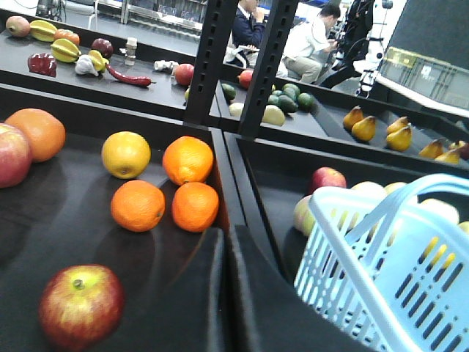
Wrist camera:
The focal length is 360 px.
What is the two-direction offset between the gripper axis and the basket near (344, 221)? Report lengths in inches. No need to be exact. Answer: Right: 6 inches, then down: 7 inches.
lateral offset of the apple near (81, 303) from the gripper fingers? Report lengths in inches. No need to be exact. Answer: Left: 5 inches.
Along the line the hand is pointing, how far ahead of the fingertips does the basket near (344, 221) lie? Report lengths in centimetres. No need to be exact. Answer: 32 centimetres.
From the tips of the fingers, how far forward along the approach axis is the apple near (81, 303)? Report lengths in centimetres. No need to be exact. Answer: 15 centimetres.
